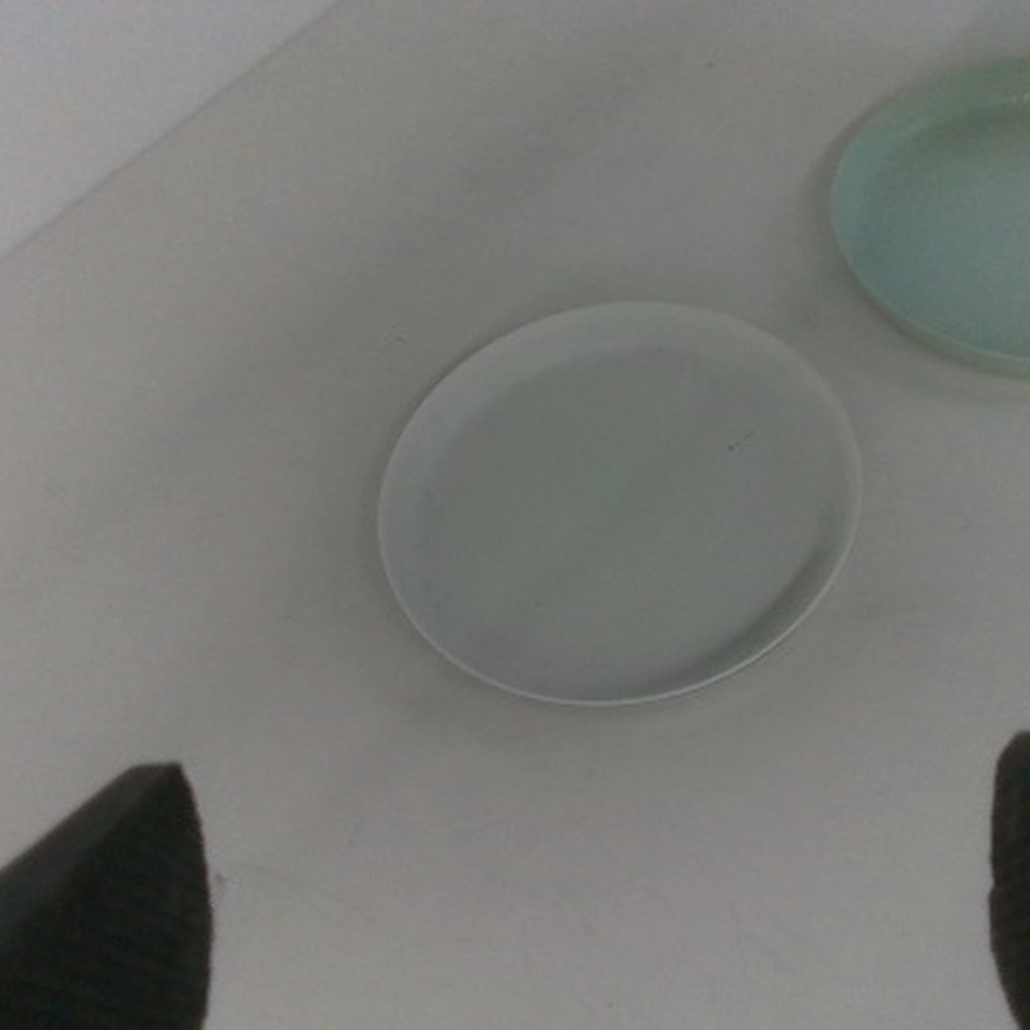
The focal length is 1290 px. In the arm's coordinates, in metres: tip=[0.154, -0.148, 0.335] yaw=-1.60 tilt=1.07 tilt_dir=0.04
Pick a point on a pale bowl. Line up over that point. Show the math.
Pale bowl: at (619, 502)
Where the gripper would land: below the image
Error right in the image: about -0.025 m
Error up in the image: about 0.285 m
Image right, in the arm's axes = (cos(yaw), sin(yaw)) = (cos(-1.60), sin(-1.60)) = (-0.029, -1.000)
Image up, in the arm's axes = (-sin(yaw), cos(yaw)) = (1.000, -0.029)
Move = error right * image right + error up * image up = -0.025 * (-0.029, -1.000) + 0.285 * (1.000, -0.029) = (0.286, 0.017) m
Target = tip + move = (0.154, -0.148) + (0.286, 0.017) = (0.440, -0.131) m
Distance to move = sqrt(0.286^2 + 0.017^2) = 0.287 m
Lined up already (within 0.02 m)? 0.287 >= 0.02, so no
